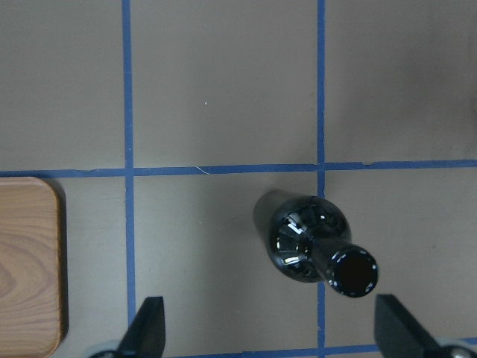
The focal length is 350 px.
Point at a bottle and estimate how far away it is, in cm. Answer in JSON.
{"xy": [305, 233], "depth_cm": 27.5}
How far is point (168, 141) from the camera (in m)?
0.434
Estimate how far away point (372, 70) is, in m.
0.448
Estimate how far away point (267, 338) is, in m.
0.452
